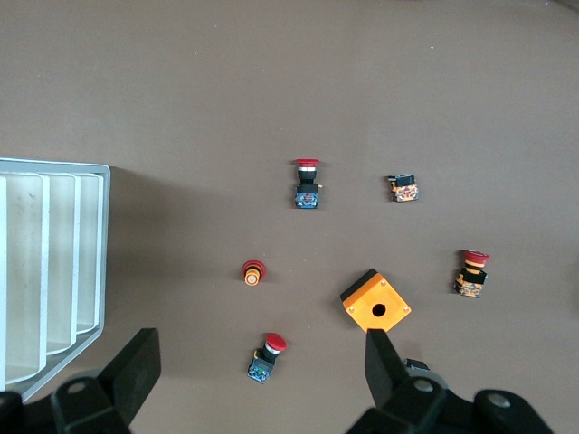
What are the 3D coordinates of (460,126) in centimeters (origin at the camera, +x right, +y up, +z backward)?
(27.6, 15.6, -57.2)

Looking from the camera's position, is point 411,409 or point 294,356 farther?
point 294,356

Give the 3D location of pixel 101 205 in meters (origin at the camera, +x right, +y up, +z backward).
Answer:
(-0.301, 0.024, -0.550)

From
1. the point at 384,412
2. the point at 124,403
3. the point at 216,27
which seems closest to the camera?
the point at 384,412

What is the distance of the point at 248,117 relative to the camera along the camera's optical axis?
0.558 m

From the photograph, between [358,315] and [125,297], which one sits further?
[125,297]

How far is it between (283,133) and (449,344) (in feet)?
1.539

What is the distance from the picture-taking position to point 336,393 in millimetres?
627

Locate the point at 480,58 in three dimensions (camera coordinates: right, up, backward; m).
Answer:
(0.304, 0.262, -0.559)

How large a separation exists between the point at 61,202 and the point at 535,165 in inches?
28.74

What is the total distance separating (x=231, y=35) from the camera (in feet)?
1.773

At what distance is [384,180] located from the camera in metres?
0.579

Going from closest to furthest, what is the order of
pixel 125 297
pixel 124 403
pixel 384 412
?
pixel 384 412 < pixel 124 403 < pixel 125 297

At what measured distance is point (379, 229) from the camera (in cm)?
59.0

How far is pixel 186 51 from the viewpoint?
54.1 cm

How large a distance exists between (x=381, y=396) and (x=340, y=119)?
49.5 cm

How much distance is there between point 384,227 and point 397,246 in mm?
40

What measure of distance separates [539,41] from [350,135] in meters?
0.338

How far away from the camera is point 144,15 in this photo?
1.744 ft

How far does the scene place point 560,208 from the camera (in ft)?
1.959

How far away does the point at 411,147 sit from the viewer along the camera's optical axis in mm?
574

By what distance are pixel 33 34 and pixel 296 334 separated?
0.629 m
